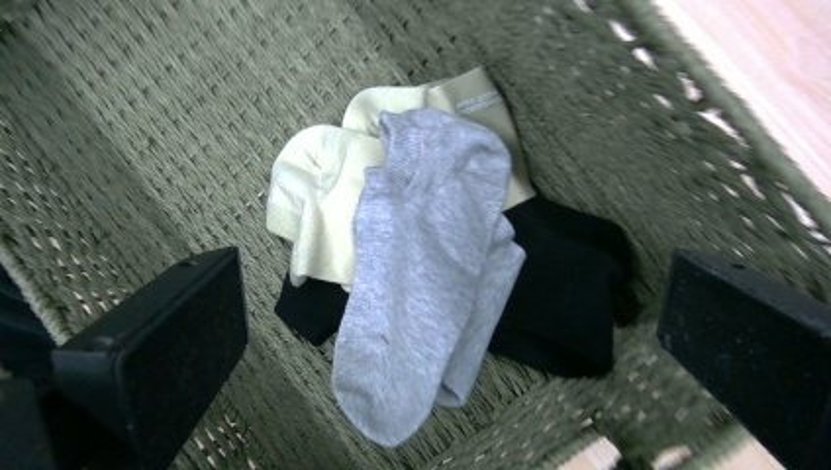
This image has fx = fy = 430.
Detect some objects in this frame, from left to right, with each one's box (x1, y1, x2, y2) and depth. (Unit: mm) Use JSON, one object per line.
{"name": "green woven basket", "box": [0, 0, 831, 468], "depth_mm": 263}
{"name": "cream sock", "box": [267, 125, 386, 290], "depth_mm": 228}
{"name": "black sock", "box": [274, 196, 631, 376], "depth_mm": 195}
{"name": "gray sock", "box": [333, 110, 510, 446], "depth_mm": 187}
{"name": "cream sock", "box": [343, 67, 535, 210], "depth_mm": 228}
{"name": "gray sock", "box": [437, 215, 525, 407], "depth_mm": 209}

